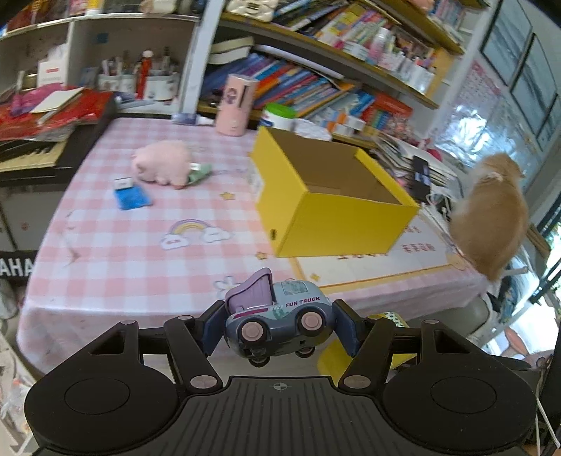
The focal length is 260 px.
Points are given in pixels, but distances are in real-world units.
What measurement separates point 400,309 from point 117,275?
1.681 ft

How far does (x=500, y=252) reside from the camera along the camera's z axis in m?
0.55

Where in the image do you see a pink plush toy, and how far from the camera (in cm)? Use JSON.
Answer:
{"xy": [162, 162], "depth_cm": 38.3}

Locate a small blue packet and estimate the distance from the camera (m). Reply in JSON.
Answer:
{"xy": [133, 198], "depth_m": 0.351}

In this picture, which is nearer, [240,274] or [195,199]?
[240,274]

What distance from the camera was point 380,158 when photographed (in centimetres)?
95.7

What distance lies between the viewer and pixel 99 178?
0.38 metres

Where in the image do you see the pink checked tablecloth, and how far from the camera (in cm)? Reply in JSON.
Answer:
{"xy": [140, 253], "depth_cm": 30.8}

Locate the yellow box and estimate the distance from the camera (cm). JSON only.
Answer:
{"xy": [336, 207], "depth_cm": 34.7}

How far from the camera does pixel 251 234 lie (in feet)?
1.33

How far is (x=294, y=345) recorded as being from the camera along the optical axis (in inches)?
4.89

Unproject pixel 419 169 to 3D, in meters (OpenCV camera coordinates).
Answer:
(0.458, -0.241, 0.765)

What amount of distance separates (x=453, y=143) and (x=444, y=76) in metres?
0.84

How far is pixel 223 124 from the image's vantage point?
641 mm

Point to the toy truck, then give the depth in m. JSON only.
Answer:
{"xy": [280, 315], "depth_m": 0.123}

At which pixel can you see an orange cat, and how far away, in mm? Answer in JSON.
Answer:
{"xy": [491, 214], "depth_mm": 568}

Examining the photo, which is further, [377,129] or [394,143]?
[377,129]

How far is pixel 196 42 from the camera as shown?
0.51m

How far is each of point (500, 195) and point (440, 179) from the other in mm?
291

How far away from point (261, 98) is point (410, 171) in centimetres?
55.9

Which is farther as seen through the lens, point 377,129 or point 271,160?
point 377,129

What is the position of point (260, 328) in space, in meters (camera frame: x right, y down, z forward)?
(-0.010, 0.040, 0.118)

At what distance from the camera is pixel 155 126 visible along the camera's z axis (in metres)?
0.59
